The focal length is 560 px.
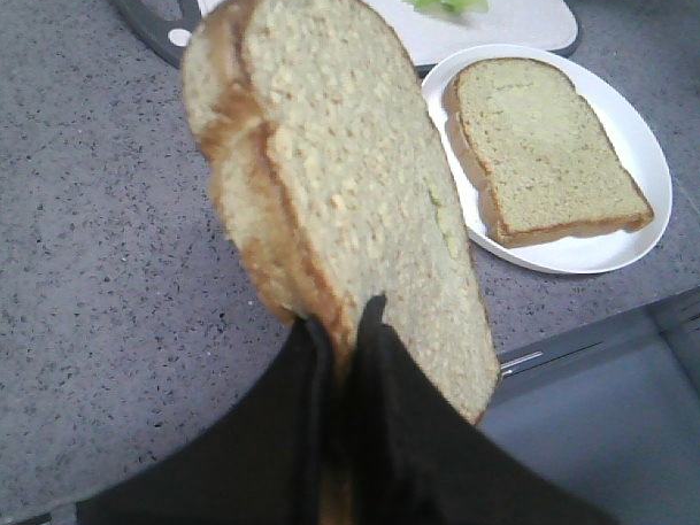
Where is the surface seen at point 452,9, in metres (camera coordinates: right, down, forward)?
(0.080, -0.198, 0.435)

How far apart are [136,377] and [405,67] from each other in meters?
0.194

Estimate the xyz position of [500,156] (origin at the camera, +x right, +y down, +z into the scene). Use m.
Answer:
(0.096, -0.067, 0.356)

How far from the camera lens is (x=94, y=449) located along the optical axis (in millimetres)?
256

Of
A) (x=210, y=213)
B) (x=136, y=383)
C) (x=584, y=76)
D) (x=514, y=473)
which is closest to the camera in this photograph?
(x=514, y=473)

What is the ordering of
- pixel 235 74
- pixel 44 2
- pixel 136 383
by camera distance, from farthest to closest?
pixel 44 2, pixel 136 383, pixel 235 74

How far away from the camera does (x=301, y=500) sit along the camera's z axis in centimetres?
6.3

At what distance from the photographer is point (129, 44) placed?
35.7 cm

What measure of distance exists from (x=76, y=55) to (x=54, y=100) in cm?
3.7

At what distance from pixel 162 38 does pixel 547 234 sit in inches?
10.70

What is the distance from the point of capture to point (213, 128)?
4.50 inches

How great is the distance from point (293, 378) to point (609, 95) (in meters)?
0.400

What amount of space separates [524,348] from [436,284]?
188 mm

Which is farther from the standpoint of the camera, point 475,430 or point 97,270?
point 97,270

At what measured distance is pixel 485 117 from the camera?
0.368m

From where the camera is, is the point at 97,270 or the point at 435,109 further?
the point at 435,109

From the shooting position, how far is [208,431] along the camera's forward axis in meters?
0.076

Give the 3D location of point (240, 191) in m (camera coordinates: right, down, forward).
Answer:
(-0.022, -0.014, 0.114)

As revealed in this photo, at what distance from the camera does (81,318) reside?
27.8cm

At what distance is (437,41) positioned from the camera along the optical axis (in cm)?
41.4

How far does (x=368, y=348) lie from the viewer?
108 millimetres

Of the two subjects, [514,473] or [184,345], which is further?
[184,345]

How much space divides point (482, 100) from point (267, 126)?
0.294 m
